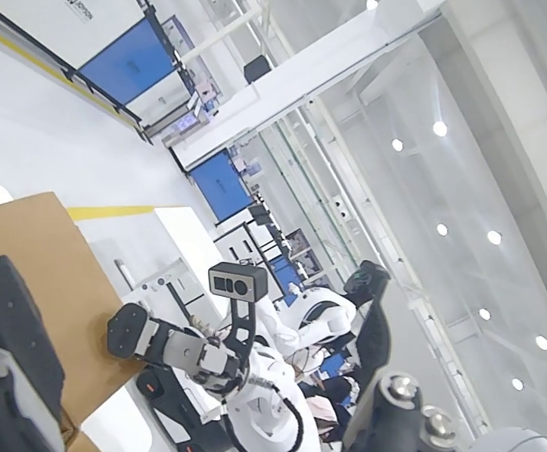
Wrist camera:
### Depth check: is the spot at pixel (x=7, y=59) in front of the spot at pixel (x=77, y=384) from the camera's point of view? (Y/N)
N.

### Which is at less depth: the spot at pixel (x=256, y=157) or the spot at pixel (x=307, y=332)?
The spot at pixel (x=307, y=332).

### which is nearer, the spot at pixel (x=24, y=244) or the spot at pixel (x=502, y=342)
The spot at pixel (x=24, y=244).

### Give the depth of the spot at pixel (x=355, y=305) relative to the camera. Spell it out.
Two hundred eight centimetres.

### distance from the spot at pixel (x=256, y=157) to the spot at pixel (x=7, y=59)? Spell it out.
Four hundred ninety-six centimetres.

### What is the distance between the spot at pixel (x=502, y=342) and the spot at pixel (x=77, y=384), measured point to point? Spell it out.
Seven hundred fifty-nine centimetres.

